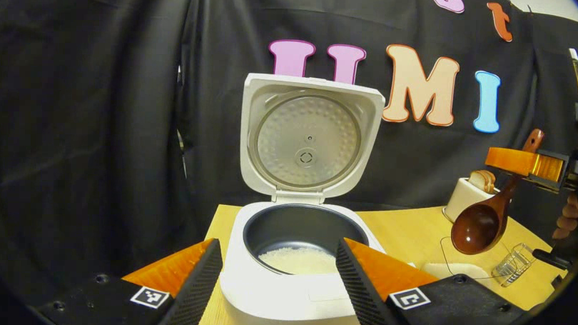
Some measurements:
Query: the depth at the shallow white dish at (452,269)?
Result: About 40.1 cm
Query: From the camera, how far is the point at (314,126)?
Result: About 35.7 cm
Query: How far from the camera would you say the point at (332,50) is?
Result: About 62.4 cm
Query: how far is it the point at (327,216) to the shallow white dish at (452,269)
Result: About 39.9 cm
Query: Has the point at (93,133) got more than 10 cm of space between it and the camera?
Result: Yes
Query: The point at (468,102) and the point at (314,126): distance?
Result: About 72.9 cm
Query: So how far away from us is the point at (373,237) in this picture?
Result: About 33.0 cm
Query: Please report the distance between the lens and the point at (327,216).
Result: About 39.7 cm
